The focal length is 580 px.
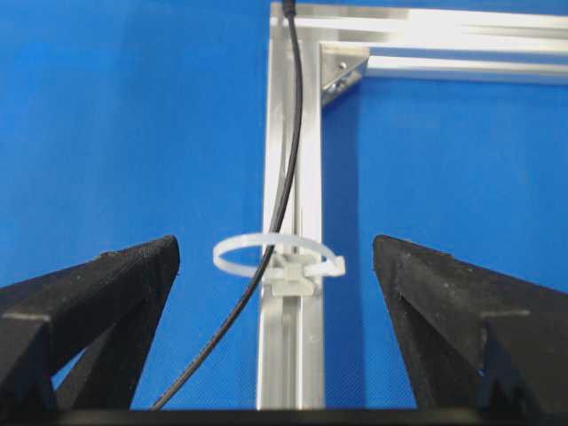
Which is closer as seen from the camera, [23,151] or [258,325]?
[258,325]

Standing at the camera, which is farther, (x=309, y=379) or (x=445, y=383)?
(x=309, y=379)

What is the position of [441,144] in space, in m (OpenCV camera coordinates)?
(0.093, -0.044, 0.333)

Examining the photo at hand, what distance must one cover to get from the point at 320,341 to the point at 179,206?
4.25 inches

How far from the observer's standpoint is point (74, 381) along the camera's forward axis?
0.122m

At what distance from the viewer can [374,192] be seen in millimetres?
318

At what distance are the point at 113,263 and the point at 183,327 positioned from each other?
0.524 feet

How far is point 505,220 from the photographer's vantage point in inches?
12.35

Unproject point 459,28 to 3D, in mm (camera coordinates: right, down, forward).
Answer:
(103, -111, 331)

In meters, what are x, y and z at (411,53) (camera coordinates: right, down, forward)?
(0.076, -0.097, 0.333)

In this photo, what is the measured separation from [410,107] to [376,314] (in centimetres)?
13.0

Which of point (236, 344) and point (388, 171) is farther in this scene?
point (388, 171)

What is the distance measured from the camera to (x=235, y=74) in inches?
13.76

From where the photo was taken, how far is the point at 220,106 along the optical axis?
13.32 inches

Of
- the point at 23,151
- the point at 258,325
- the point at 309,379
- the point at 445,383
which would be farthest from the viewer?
the point at 23,151

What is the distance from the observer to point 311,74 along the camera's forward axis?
0.316 m

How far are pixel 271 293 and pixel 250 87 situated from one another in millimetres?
141

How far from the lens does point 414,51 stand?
0.333m

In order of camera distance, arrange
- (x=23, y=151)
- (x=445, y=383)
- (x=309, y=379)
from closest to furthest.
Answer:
(x=445, y=383) → (x=309, y=379) → (x=23, y=151)

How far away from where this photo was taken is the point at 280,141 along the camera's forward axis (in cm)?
30.2

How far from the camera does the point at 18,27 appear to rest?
36.3 cm

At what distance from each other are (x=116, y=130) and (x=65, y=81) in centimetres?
5.0

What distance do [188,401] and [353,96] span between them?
19.6 cm
